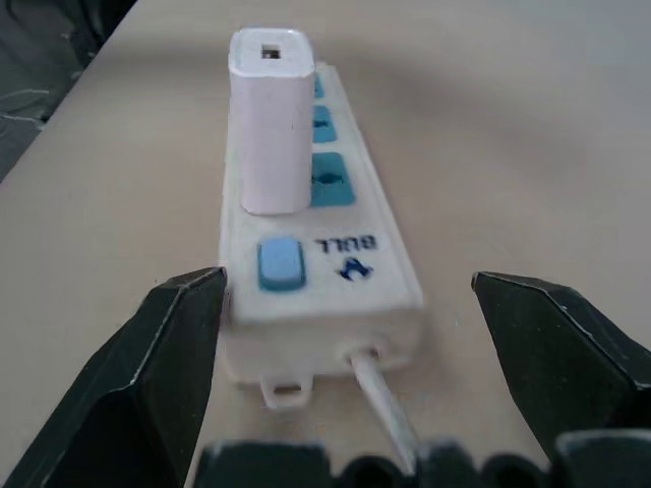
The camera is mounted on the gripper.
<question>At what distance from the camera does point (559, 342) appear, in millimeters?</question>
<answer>about 70 mm</answer>
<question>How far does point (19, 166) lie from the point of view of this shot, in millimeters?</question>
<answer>about 204 mm</answer>
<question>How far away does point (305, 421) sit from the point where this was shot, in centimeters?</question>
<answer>about 12.2 cm</answer>
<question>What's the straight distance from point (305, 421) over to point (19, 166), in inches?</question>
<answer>about 7.7 in</answer>
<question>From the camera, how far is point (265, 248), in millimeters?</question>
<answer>about 108 mm</answer>
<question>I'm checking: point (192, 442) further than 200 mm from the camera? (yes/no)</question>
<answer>no</answer>
